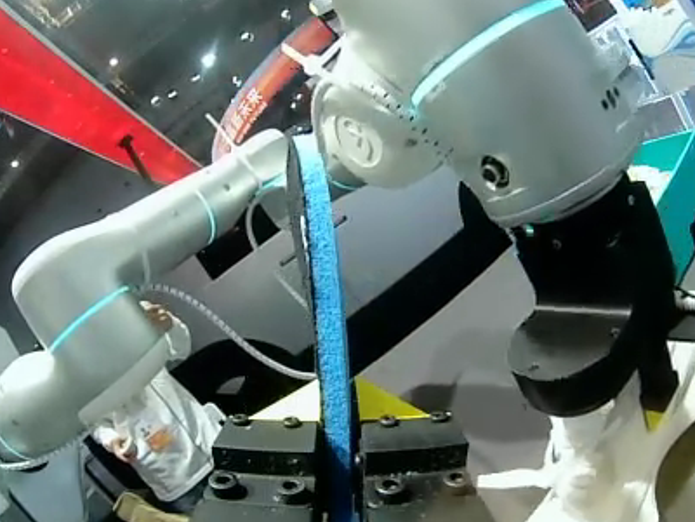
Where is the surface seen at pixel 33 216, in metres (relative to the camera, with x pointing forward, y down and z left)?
(4.685, -0.717, 5.485)

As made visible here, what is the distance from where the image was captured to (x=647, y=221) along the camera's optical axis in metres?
0.129

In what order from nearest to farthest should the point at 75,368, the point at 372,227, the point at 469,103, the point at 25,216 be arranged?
the point at 469,103
the point at 75,368
the point at 372,227
the point at 25,216

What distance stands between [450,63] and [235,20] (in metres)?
6.326

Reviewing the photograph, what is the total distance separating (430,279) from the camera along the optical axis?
9.067 feet

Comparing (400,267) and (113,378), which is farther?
(400,267)

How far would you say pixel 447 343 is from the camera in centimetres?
81.7

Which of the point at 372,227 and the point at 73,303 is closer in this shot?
the point at 73,303

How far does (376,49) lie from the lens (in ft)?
0.505

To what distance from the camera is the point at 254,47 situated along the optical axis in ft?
18.396

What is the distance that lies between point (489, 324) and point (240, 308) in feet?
7.089

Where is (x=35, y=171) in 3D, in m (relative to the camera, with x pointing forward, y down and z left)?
(4.451, -1.466, 5.294)

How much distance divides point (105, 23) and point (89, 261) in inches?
211.82

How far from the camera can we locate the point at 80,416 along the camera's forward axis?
0.284 metres

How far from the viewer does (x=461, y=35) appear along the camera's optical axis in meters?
0.118

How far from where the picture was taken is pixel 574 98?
0.111 metres

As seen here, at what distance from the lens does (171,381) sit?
1.120 m

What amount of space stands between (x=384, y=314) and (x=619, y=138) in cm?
266.3

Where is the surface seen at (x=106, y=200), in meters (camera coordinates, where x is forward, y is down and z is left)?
(5.144, -0.969, 4.007)

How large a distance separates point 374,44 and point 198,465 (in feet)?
4.229

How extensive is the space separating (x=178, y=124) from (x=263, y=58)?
6.441 ft

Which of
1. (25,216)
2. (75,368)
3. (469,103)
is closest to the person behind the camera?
(469,103)

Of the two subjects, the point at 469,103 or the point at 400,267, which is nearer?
the point at 469,103
